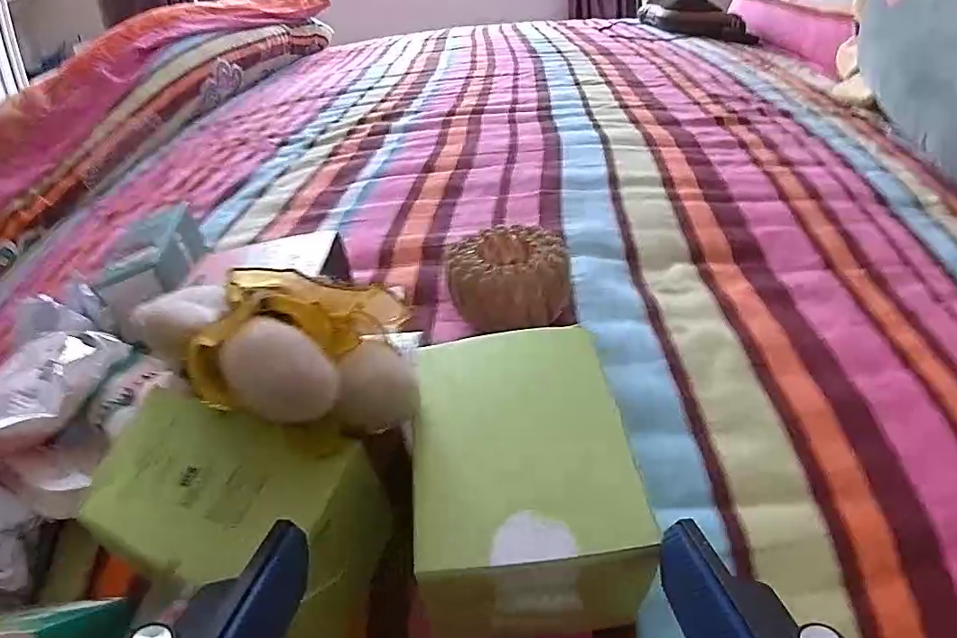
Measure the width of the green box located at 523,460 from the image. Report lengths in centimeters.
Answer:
5.6 centimeters.
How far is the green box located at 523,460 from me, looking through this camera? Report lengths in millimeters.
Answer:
139 millimeters.
